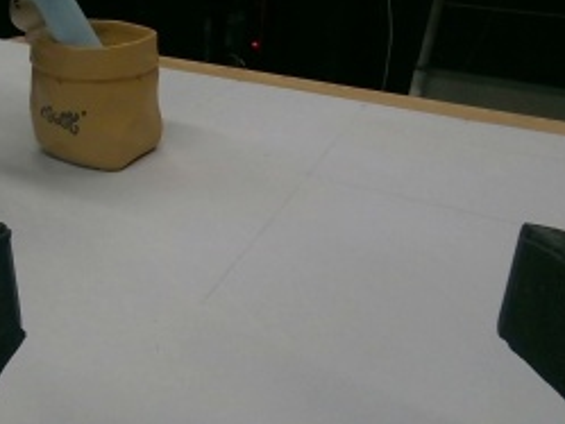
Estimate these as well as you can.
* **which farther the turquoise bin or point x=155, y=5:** Not found
